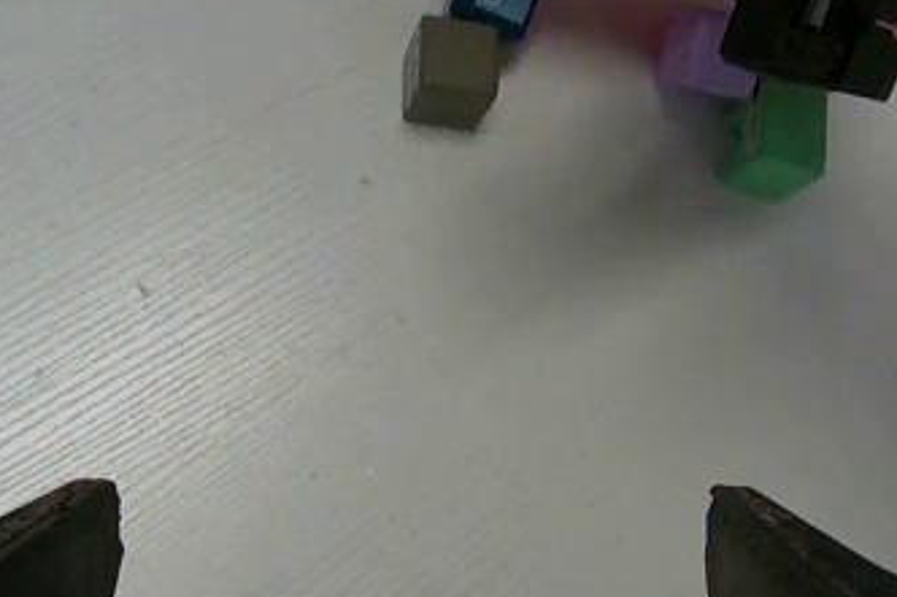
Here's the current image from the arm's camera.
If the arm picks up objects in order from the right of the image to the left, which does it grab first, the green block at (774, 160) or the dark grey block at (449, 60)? the green block
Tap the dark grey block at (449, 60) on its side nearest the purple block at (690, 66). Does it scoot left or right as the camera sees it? left
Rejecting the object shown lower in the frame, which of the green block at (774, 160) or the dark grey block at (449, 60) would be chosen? the dark grey block
